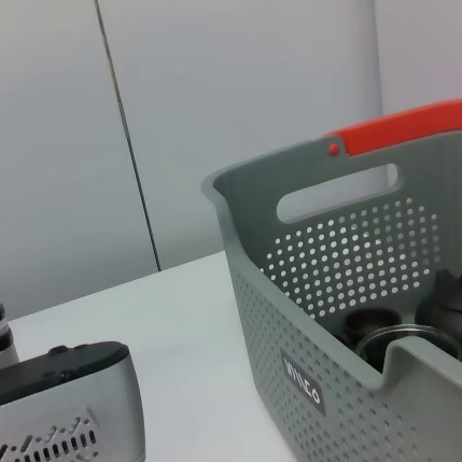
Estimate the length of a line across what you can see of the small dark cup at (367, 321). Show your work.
True span ≈ 4.6 cm
Edges: (346, 333), (390, 310)
Apparent span = sqrt((390 - 346)^2 + (333 - 310)^2) = 50 px
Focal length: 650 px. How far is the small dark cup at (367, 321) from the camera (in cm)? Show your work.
Distance from the camera = focal length * true span / apparent span = 650 * 4.6 / 50 = 59.8 cm
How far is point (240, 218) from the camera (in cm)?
54.0
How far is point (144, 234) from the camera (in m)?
0.894
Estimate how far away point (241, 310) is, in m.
0.513
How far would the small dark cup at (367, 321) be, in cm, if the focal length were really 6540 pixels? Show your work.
Distance from the camera = focal length * true span / apparent span = 6540 * 4.6 / 50 = 601.7 cm
